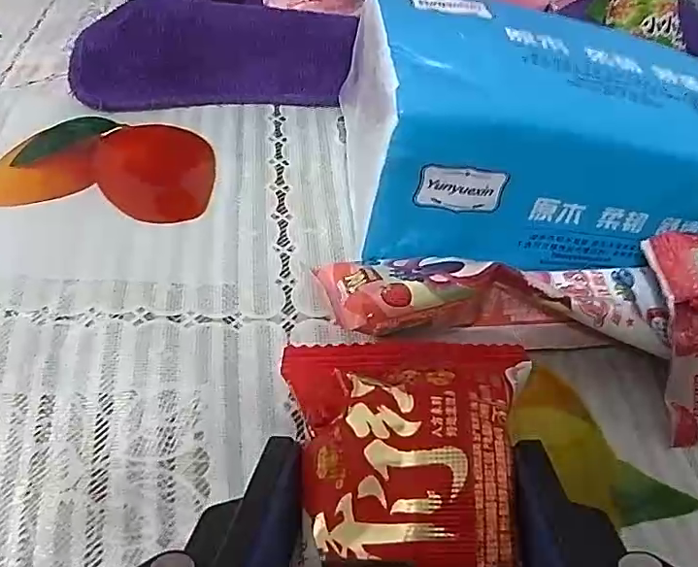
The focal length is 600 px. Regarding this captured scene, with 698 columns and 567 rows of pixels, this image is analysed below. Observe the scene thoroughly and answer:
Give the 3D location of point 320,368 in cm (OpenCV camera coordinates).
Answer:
(-0.6, 1.6, 11.6)

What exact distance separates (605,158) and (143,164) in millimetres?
145

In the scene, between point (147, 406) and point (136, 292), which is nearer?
point (147, 406)

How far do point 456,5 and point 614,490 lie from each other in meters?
0.153

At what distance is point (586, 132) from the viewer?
5.73 inches

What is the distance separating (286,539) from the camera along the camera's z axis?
0.091 m

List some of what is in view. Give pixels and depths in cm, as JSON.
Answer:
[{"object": "flat pink packet", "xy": [405, 300], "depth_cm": 14.2}, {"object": "red snack packet", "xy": [405, 407], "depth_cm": 10.6}, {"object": "purple towel", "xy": [201, 57], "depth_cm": 20.6}, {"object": "blue tissue pack", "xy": [560, 135], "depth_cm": 14.5}]

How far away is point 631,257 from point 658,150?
0.040 meters

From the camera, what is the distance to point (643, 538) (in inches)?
5.01

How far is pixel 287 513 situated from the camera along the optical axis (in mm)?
93

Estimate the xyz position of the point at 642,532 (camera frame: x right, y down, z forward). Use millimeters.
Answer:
(73, 63, 128)

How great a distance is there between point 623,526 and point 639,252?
88 mm

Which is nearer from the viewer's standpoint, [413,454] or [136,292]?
[413,454]

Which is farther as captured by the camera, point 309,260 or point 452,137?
point 309,260

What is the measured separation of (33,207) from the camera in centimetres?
17.0

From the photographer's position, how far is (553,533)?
0.078 metres

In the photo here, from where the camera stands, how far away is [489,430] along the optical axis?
0.103 metres

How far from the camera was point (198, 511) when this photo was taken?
0.396 ft
